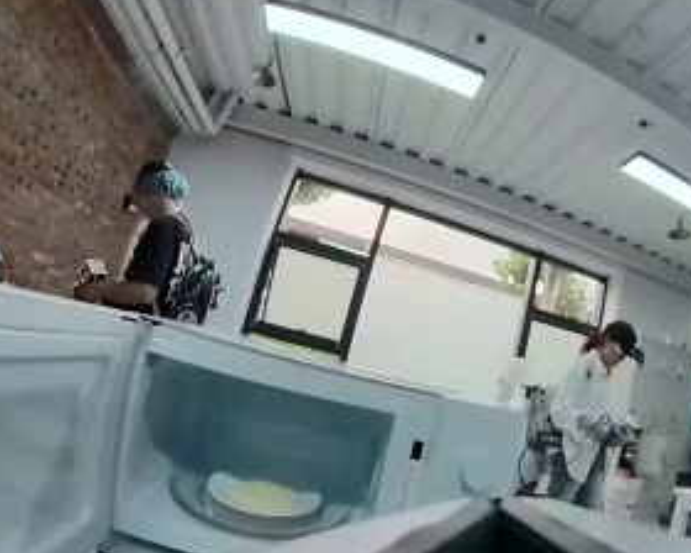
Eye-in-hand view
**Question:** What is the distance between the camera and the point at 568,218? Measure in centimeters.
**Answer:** 315.9 centimeters

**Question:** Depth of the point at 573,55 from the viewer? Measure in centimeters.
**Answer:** 143.3 centimeters

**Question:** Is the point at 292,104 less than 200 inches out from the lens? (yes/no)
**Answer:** yes

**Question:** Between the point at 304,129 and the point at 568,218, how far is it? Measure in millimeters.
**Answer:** 2596 millimeters

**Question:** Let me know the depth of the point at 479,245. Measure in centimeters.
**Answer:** 347.9 centimeters

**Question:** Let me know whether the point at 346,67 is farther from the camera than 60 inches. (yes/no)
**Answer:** yes

